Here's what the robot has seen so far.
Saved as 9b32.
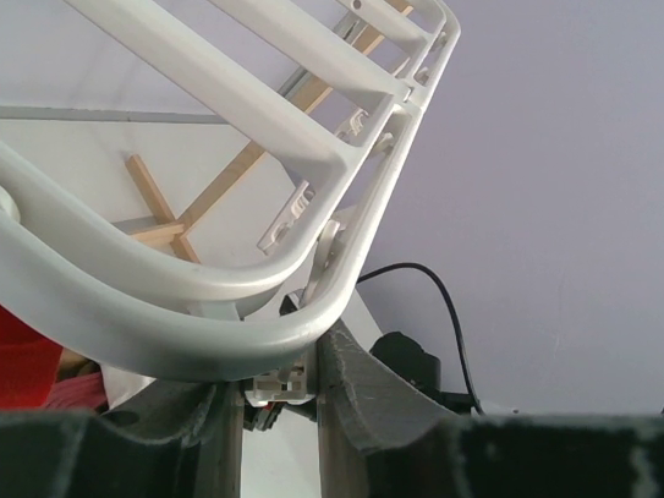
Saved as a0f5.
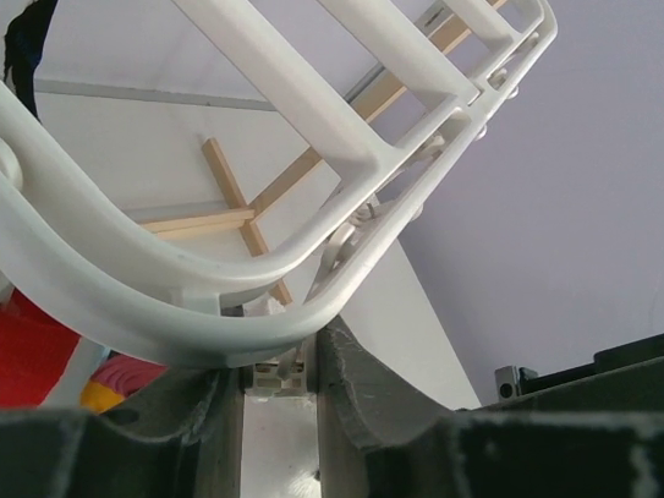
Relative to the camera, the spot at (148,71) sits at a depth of 74.7 centimeters.
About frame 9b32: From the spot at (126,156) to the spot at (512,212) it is 61.9 centimeters.
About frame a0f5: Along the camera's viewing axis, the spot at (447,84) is 21.8 centimeters out.
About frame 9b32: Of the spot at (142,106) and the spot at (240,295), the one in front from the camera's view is the spot at (240,295).
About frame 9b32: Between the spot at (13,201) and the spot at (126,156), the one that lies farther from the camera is the spot at (126,156).
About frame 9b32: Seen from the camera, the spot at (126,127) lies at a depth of 80.9 centimeters.
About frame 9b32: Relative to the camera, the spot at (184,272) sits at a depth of 12.6 centimeters.
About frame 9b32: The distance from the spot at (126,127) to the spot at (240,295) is 77.2 centimeters.
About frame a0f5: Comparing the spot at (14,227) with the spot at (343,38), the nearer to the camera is the spot at (14,227).
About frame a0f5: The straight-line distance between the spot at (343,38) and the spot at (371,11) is 73.3 centimeters.
